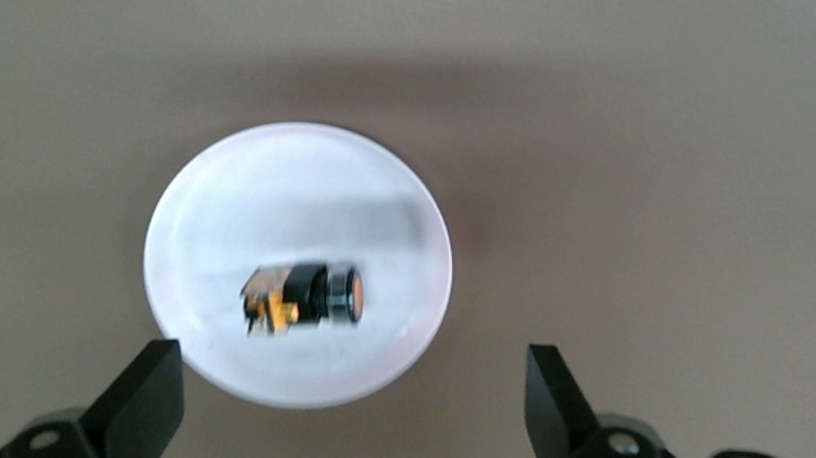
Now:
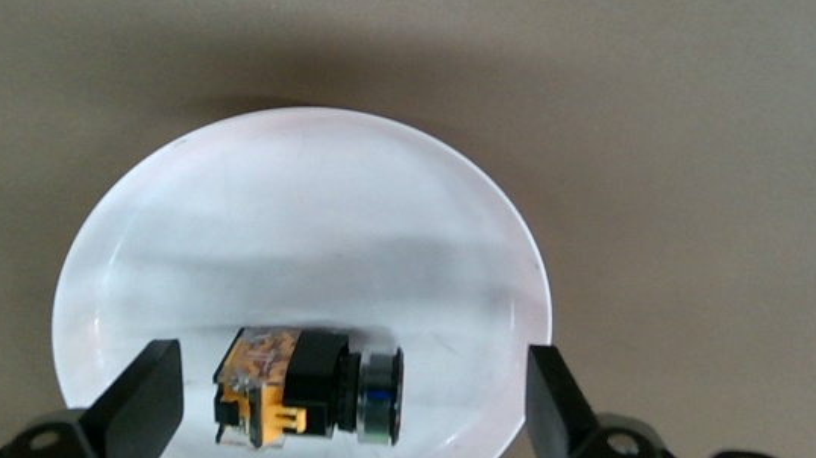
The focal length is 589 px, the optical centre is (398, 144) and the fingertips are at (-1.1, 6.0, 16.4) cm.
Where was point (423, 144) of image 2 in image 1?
[353, 140]
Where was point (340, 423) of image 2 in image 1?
[320, 316]
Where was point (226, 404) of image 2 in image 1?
[250, 311]
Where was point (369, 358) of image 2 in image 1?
[332, 276]
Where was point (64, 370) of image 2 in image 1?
[154, 304]
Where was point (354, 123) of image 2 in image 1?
[308, 131]
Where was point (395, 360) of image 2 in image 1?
[349, 274]
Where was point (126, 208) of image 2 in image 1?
[178, 199]
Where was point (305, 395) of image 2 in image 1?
[295, 297]
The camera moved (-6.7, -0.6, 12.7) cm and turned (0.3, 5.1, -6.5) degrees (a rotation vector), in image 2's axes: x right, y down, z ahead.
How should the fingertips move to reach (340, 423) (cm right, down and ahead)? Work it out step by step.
In image 1: (320, 316)
Lens distortion: small
With the camera's turn undone = (320, 316) rotated by (-0.3, -5.1, 6.5) degrees = (246, 309)
Disparity in y = 309 - 423 = -114 px
Pixels from centre = 309 - 144 = 165 px
Depth = (focal length * move down - pixels from centre * move ahead) / disparity = (589 * (-0.6) - 165 * 12.7) / (-114) = (-353.4 - 2095.5) / (-114) = -2448.9 / (-114) = 21.5 cm
Right of the camera = (x - centre x) * depth / focal length = (340 - 398) * 21.5 / 589 = -2.1 cm
Down from the camera = (y - centre y) * depth / focal length = (423 - 144) * 21.5 / 589 = 10.2 cm
Offset = (right, down, depth) - fingertips = (-2.1, 10.2, 21.5) - (-1.1, 6.0, 16.4) = (-1.0, 4.2, 5.1) cm
Between the fingers? no
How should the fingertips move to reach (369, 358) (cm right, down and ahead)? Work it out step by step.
In image 1: (332, 276)
Lens distortion: small
With the camera's turn undone = (332, 276) rotated by (-0.3, -5.1, 6.5) degrees = (263, 270)
Disparity in x = 263 - 369 = -106 px
Pixels from centre = 263 - 398 = -135 px
Depth = (focal length * move right - pixels from centre * move ahead) / disparity = (589 * (-6.7) - (-135) * 12.7) / (-106) = (-3946.3 - (-1714.5)) / (-106) = -2231.8 / (-106) = 21.1 cm
Right of the camera = (x - centre x) * depth / focal length = (369 - 398) * 21.1 / 589 = -1.0 cm
Down from the camera = (y - centre y) * depth / focal length = (358 - 144) * 21.1 / 589 = 7.7 cm
Offset = (right, down, depth) - fingertips = (-1.0, 7.7, 21.1) - (-1.1, 6.0, 16.4) = (0.1, 1.7, 4.7) cm
Between the fingers? no
